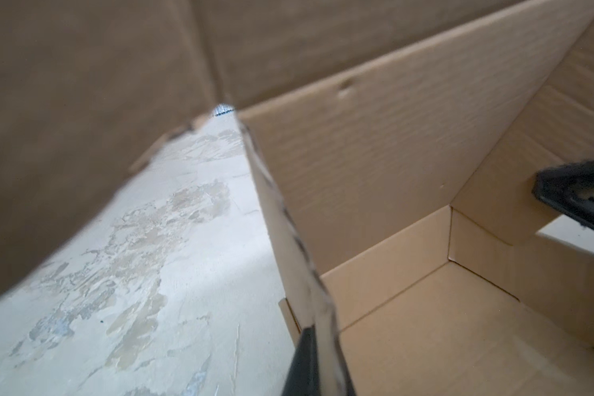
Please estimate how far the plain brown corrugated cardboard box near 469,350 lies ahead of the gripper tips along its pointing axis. roughly 5.2 cm
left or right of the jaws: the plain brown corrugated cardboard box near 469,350 right
